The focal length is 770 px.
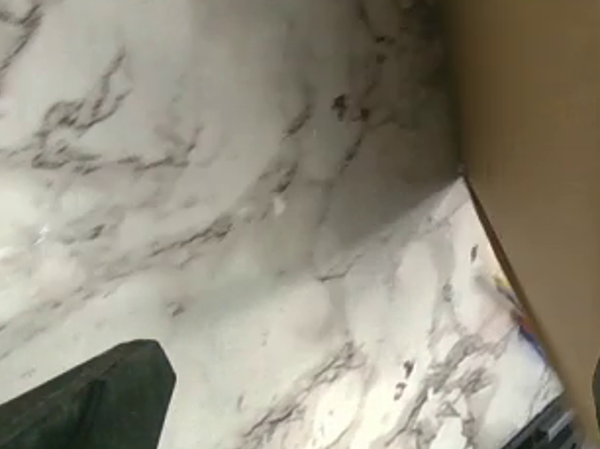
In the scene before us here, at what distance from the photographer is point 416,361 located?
35.4cm

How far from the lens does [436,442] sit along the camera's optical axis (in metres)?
0.390

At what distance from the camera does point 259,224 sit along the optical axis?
0.246m

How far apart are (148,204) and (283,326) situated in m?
0.077

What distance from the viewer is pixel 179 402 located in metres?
0.228

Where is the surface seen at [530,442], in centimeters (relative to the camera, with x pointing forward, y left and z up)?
(53.5, -16.7, -15.8)

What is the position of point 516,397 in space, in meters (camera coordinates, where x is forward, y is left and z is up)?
(0.490, -0.143, -0.114)

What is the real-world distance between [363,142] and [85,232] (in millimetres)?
126

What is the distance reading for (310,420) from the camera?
11.30 inches

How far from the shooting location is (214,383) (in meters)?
0.239

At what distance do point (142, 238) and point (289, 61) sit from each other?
77mm

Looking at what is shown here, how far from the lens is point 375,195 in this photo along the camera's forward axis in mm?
302

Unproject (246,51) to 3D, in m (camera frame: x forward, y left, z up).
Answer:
(0.230, 0.015, 0.050)

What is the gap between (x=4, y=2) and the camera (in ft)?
0.554

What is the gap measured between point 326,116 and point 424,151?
3.07 inches

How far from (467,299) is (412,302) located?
0.213 feet

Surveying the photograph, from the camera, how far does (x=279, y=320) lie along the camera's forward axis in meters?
0.262

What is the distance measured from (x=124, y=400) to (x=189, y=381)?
9.8cm
